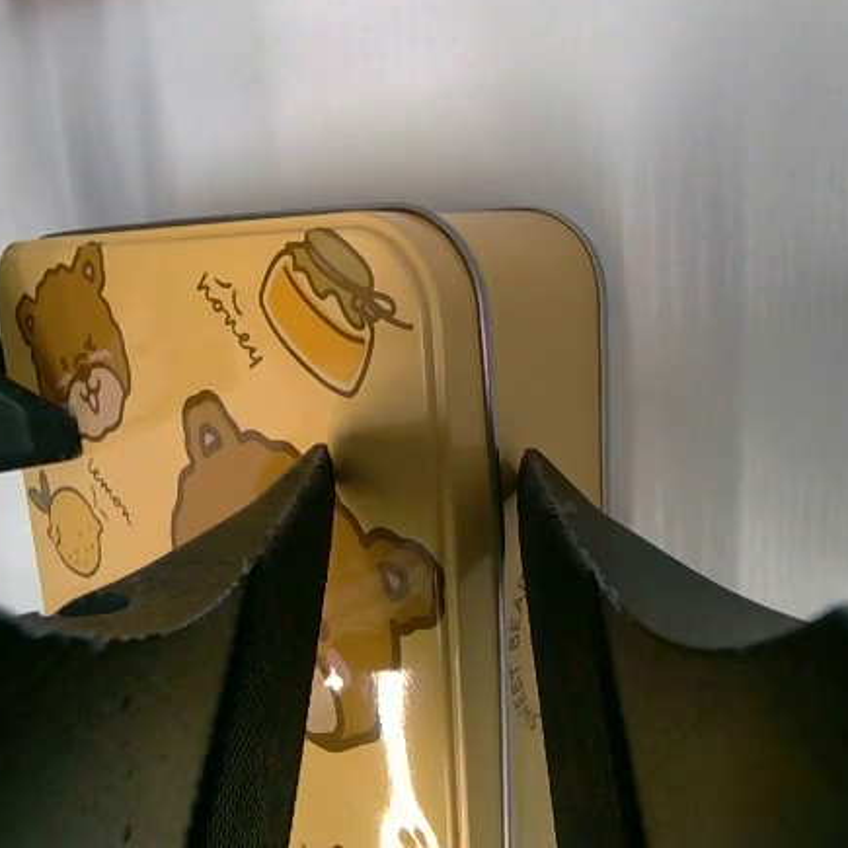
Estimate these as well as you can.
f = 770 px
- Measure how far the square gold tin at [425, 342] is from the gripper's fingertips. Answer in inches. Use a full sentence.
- Measured at the fingertips, my distance to the square gold tin at [425, 342] is 1.2 in.
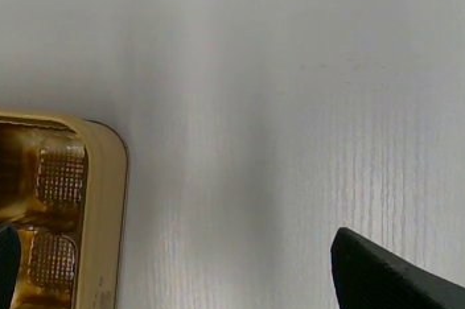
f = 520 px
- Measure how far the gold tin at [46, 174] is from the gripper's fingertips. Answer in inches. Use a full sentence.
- Measured at the fingertips, my distance to the gold tin at [46, 174] is 4.7 in.
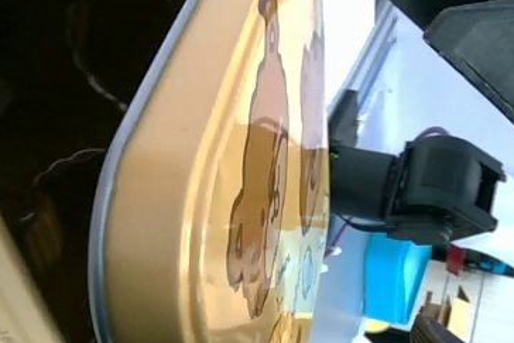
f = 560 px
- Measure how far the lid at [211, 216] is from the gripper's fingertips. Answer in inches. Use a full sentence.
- Measured at the fingertips, my distance to the lid at [211, 216] is 2.7 in.
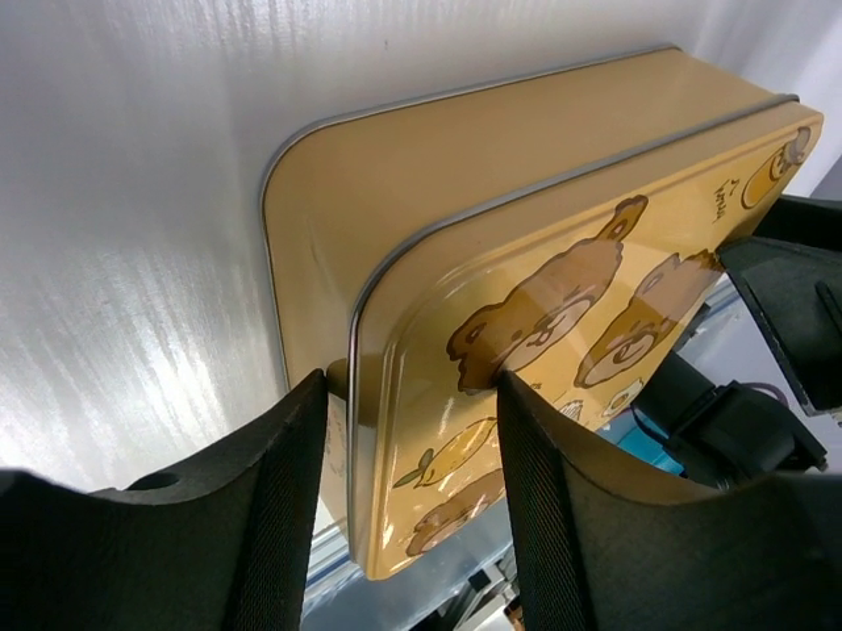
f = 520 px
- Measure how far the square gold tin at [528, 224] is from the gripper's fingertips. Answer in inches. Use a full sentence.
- Measured at the fingertips, my distance to the square gold tin at [528, 224] is 2.4 in.
